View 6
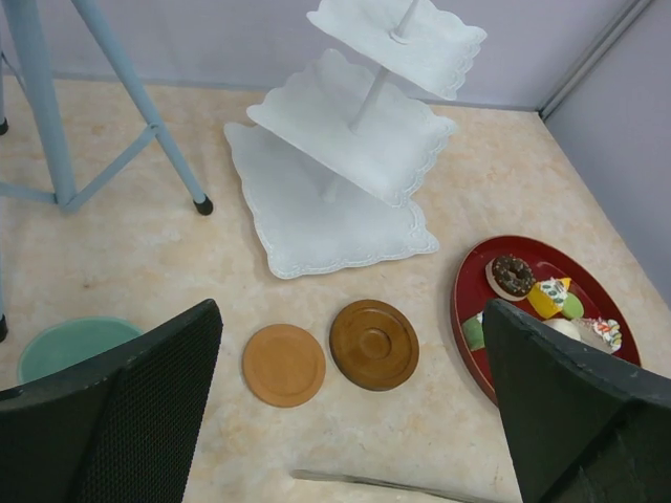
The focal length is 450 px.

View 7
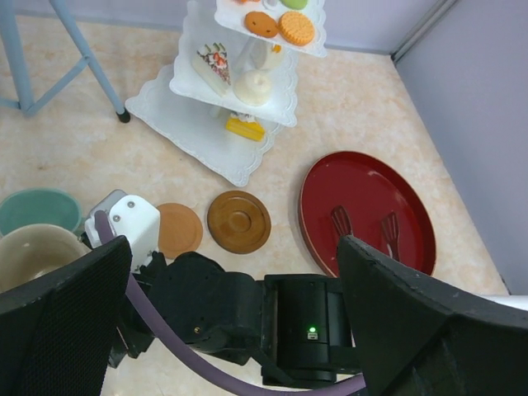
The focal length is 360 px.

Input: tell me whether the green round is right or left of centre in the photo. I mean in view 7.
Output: left
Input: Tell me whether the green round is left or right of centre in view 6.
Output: left
